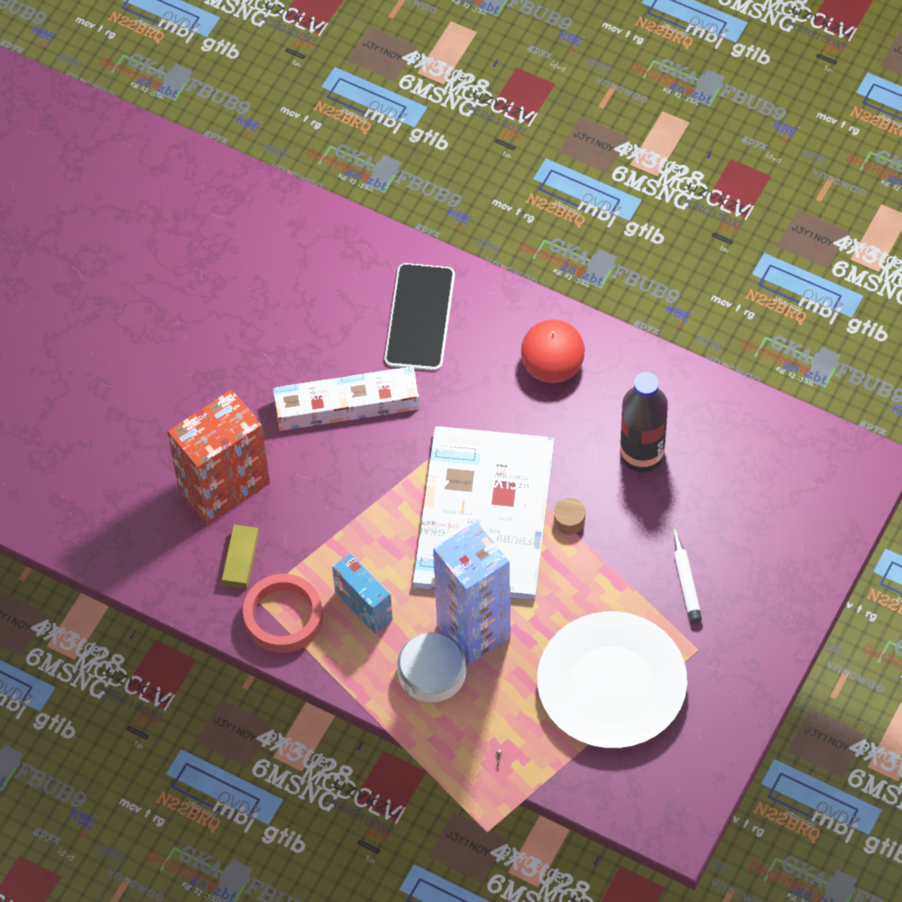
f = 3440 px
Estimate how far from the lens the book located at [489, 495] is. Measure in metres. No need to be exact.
4.4 meters
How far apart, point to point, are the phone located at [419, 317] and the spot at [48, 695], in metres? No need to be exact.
0.9 meters
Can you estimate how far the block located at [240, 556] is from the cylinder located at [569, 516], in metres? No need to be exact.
0.4 meters
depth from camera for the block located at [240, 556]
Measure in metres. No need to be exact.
4.4 meters
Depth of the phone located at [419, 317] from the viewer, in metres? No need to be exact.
4.6 meters
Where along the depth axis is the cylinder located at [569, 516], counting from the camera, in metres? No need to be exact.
4.4 meters
